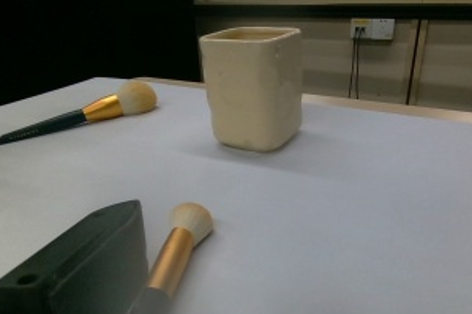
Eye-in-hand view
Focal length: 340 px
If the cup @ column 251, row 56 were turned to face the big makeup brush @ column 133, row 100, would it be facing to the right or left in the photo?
left
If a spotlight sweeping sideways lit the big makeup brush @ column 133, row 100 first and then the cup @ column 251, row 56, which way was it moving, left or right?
right
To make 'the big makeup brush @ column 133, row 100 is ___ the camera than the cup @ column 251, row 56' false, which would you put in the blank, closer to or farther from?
closer to
